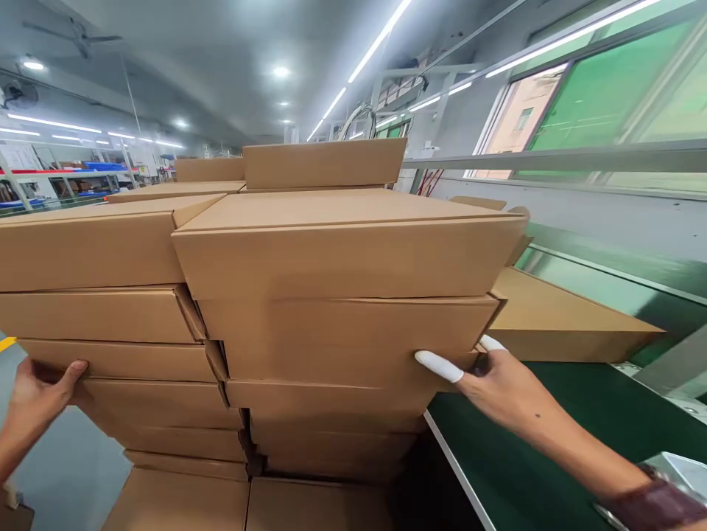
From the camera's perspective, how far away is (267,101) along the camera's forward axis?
23.903ft

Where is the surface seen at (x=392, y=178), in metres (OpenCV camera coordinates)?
(0.066, -0.227, 0.539)

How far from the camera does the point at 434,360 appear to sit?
1.077 feet

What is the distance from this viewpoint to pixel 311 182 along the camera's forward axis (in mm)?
488

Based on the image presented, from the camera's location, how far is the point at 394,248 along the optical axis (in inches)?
9.46

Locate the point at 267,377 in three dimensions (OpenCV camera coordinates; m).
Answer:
(-0.121, 0.216, 0.339)

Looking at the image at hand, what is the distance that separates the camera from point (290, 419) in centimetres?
41.3

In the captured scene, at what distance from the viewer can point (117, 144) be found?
252.9 centimetres

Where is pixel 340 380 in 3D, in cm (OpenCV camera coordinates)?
(-2.1, 21.3, 36.2)

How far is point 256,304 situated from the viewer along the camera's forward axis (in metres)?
0.256

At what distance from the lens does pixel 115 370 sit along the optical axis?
0.266m

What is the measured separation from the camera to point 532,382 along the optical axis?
32.5cm
